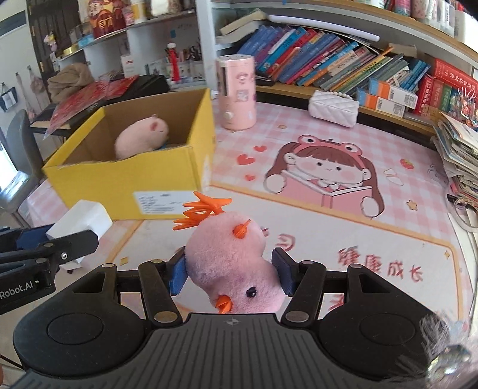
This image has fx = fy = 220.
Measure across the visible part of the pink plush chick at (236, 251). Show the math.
True span ≈ 4.7 cm
Opposite edges: (186, 269), (265, 241)
Apparent span = √((265 - 186)² + (269 - 241)²) = 84 px
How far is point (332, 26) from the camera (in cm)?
41.2
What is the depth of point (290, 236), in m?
0.279
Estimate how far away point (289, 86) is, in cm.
59.8
